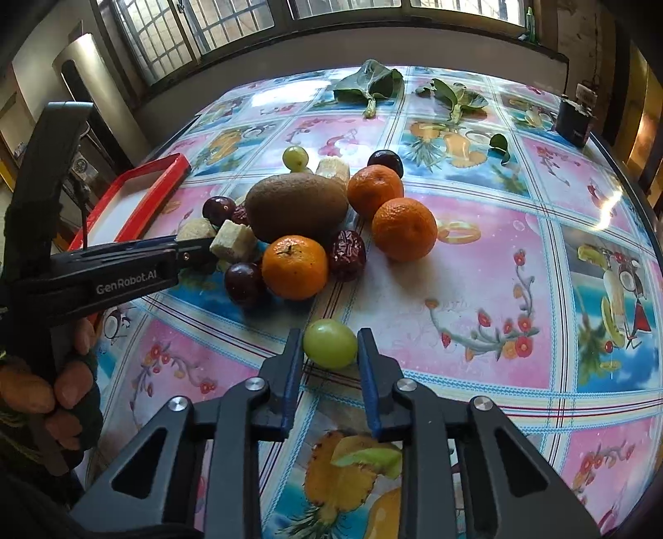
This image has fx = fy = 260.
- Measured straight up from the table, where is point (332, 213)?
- 0.9 in
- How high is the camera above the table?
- 5.0 in
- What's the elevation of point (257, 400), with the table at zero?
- 2.1 in
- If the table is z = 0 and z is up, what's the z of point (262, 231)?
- 0.9 in
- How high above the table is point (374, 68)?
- 1.1 in
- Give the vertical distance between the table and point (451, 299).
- 0.0 in
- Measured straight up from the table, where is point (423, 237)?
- 0.9 in
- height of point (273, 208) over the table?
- 1.4 in
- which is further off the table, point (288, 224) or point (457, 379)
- point (288, 224)
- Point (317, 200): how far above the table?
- 1.3 in
